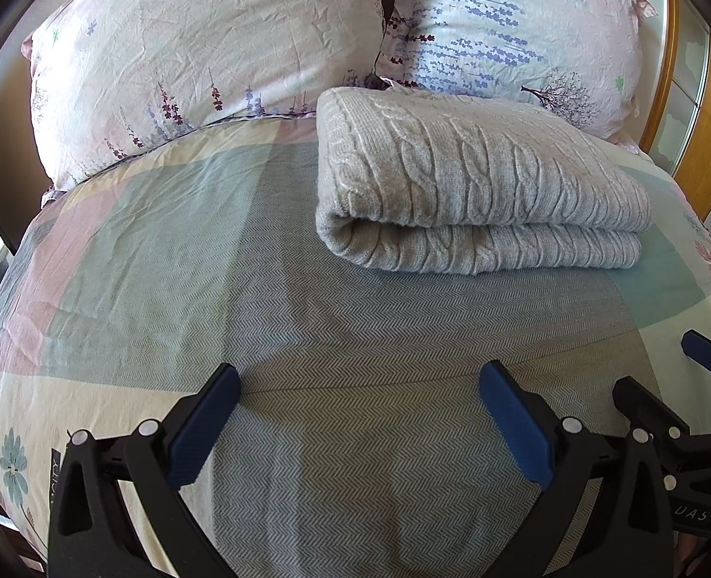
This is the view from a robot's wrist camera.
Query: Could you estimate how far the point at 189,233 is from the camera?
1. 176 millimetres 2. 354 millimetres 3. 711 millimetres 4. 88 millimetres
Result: 1.
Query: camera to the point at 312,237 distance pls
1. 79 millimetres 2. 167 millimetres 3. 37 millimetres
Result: 2.
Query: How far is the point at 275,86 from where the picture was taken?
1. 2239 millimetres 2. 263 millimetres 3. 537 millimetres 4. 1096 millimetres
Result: 2.
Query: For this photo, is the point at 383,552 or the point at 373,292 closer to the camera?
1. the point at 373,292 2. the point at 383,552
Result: 2.
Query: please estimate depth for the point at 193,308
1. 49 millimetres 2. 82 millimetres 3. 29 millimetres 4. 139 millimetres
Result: 4.
